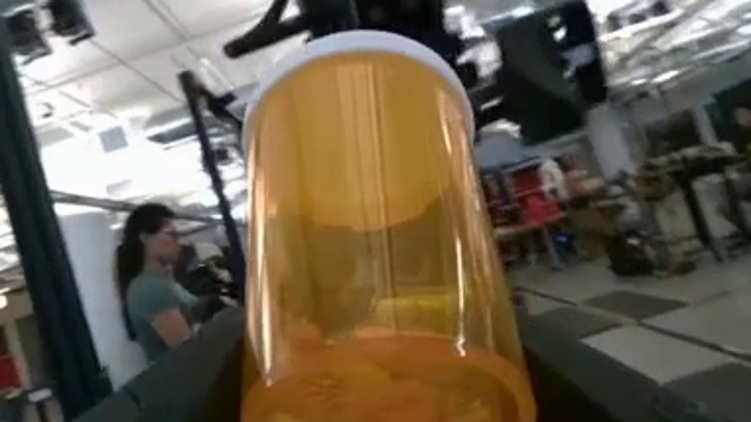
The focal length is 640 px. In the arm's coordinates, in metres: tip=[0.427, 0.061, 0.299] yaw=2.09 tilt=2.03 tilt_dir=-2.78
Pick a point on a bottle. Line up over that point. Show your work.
Bottle: pixel (379, 261)
Spot straight below the gripper: (384, 324)
Error right in the picture ≈ 0.001 m
Error up in the picture ≈ -0.020 m (measured parallel to the ground, though from here the point appears above the landing spot)
Picture right, in the arm's axes = (cos(yaw), sin(yaw)) = (cos(2.09), sin(2.09)) = (-0.496, 0.868)
Picture up, in the arm's axes = (-sin(yaw), cos(yaw)) = (-0.868, -0.496)
Move = error right × picture right + error up × picture up = 0.001 × (-0.496, 0.868) + (-0.020) × (-0.868, -0.496) = (0.017, 0.011) m
New position = tip + move = (0.427, 0.061) + (0.017, 0.011) = (0.444, 0.072) m
Length of the move = √(0.017² + 0.011²) = 0.02025 m
Already lined up (within 0.02 m)? 0.02025 ≥ 0.02, so no
